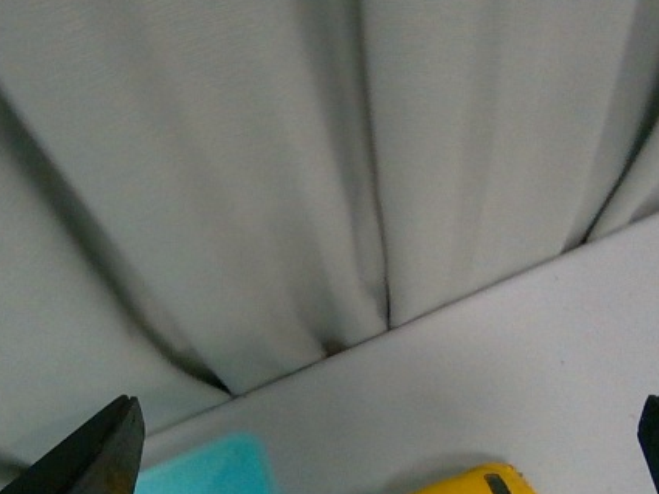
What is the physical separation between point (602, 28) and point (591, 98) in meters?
0.042

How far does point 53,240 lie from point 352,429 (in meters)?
0.223

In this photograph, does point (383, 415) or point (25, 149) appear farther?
point (383, 415)

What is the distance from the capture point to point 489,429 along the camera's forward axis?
0.367 meters

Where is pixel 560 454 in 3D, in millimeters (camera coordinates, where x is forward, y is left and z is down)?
(351, -133, 120)

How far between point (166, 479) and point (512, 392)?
213 millimetres

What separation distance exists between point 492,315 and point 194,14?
292 millimetres

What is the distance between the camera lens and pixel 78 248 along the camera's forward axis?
0.256 metres

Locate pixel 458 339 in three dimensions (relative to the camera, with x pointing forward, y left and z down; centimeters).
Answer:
(40.8, -8.5, 6.2)

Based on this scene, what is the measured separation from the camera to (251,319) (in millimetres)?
338

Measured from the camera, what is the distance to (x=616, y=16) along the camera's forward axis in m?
0.254

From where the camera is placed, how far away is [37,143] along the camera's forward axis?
21.6 centimetres

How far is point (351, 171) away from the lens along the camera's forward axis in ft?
0.933

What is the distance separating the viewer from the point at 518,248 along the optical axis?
1.276 feet

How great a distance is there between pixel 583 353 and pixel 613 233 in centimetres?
10.0

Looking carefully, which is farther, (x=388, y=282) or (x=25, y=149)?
(x=388, y=282)

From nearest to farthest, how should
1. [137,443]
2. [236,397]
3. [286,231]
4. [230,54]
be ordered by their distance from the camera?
[137,443] < [230,54] < [286,231] < [236,397]

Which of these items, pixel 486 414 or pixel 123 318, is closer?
pixel 123 318

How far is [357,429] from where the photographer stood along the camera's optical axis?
0.383m

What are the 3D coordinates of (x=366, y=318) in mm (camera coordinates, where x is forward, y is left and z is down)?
(390, -23, 45)

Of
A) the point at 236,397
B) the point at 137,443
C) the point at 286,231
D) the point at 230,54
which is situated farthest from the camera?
the point at 236,397

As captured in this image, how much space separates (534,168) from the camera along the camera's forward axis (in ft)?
1.040

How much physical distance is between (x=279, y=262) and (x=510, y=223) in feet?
0.456
